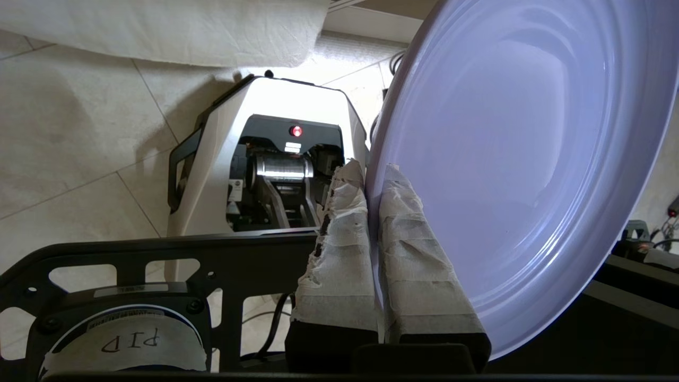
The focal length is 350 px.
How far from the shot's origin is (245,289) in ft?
0.856

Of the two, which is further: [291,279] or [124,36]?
[124,36]

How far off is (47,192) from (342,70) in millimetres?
897

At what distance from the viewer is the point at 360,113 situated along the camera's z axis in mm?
1202

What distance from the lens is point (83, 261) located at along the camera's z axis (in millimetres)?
213

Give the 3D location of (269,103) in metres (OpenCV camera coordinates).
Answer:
(-0.170, -0.225, 0.824)

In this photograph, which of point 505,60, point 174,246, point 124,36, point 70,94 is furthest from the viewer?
point 70,94

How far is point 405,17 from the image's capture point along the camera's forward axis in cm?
74.8

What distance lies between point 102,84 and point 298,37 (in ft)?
1.773

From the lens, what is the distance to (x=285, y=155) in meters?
0.927

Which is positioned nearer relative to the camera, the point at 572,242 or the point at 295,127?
the point at 572,242

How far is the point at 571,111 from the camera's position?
183 mm

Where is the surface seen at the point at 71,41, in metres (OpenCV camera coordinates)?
(-0.426, -0.247, 0.538)

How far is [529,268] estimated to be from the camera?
0.201 meters

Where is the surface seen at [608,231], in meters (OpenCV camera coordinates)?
(0.154, 0.020, 0.196)

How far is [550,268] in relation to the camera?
20.0 cm

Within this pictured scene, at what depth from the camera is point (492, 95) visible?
0.527ft

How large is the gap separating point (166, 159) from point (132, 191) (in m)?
0.130

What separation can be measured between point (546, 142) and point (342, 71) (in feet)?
3.331

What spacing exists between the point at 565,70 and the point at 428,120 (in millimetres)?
84

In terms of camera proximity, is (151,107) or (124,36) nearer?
(124,36)

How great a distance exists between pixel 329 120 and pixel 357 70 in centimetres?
33.3

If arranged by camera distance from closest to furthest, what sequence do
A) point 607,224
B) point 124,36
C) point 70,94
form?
point 607,224, point 124,36, point 70,94
